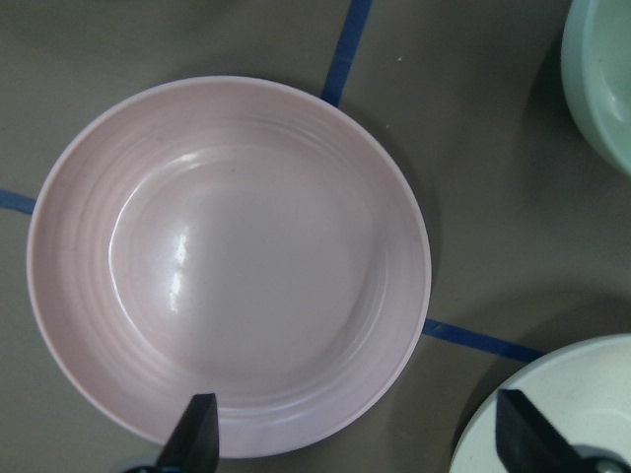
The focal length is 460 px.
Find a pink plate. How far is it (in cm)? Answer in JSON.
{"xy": [229, 246], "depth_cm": 23.5}
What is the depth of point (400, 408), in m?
0.259
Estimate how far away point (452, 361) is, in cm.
25.3
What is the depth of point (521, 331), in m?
0.251
